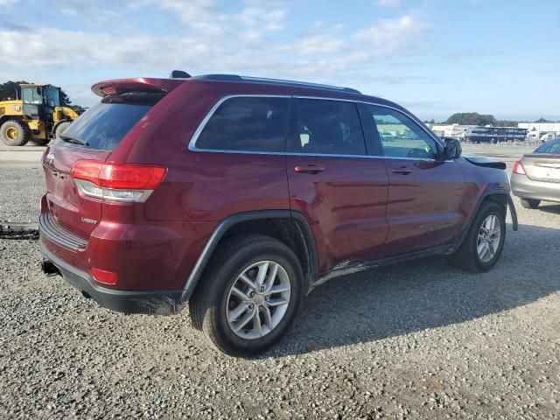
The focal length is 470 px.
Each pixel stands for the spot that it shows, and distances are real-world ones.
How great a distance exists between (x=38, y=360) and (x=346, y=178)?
2.49 m

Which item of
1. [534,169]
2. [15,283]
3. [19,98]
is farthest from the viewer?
[19,98]

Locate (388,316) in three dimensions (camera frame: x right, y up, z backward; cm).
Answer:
(92, -90, -399)

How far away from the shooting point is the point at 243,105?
3.28m

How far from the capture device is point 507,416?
8.82 feet

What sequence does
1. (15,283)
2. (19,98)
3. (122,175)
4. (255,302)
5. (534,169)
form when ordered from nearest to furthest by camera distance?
(122,175), (255,302), (15,283), (534,169), (19,98)

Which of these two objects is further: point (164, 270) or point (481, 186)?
point (481, 186)

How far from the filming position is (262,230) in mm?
3396

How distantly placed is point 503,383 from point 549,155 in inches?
266

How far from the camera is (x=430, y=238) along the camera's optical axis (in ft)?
15.1

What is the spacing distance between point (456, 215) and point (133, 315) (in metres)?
3.24

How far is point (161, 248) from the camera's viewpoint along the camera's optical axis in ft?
9.20

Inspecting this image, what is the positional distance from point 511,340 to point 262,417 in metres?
2.13

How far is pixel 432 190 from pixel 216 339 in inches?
100

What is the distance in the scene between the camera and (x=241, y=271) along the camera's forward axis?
3.14 metres

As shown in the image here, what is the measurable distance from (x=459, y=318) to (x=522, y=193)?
5.82 m

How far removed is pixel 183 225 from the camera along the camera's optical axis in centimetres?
285

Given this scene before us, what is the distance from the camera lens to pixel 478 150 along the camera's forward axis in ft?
125

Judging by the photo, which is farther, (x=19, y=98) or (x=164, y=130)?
(x=19, y=98)

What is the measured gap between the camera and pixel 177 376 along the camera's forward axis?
3.00m

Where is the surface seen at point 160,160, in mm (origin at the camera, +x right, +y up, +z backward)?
(-706, 292, -2797)

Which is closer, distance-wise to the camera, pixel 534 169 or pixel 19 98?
pixel 534 169

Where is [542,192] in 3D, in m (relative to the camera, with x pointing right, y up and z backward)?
(4.69, 0.32, -8.46)
